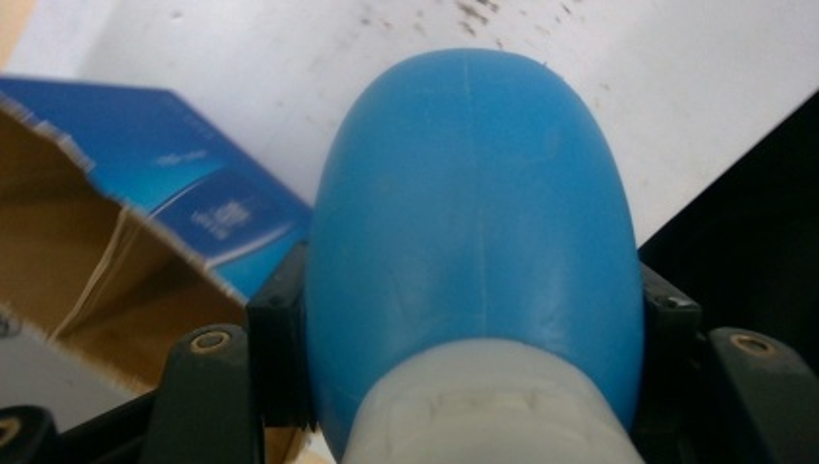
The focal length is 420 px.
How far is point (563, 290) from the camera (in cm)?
6.6
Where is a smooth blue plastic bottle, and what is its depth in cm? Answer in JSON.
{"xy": [474, 238], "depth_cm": 6.7}
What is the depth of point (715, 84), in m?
0.320
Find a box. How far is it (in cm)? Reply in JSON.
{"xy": [174, 225], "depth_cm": 21.7}
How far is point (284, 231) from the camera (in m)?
0.299
